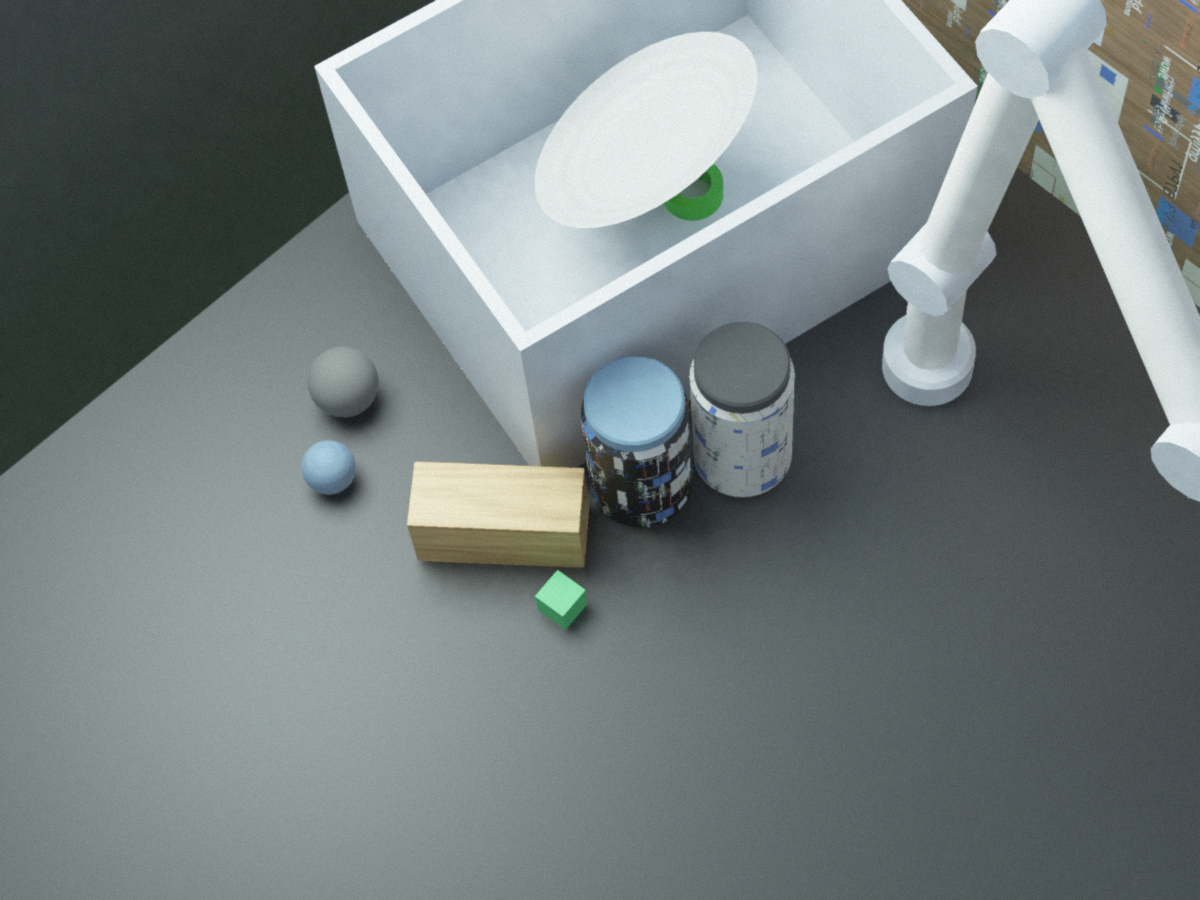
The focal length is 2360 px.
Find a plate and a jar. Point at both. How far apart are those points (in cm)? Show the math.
Plate: at (645, 129), depth ≈ 187.3 cm
Jar: at (637, 441), depth ≈ 172.5 cm
Difference across the image ≈ 24.8 cm
Depth difference = 187.3 - 172.5 = 14.8 cm
Distance = √(difference across the image² + depth difference²) = √(24.8² + 14.8²) = 28.9 cm
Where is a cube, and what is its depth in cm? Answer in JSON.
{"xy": [561, 600], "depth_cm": 179.8}
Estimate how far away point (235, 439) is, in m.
1.908
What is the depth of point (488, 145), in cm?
199.6
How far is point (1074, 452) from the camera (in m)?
1.860
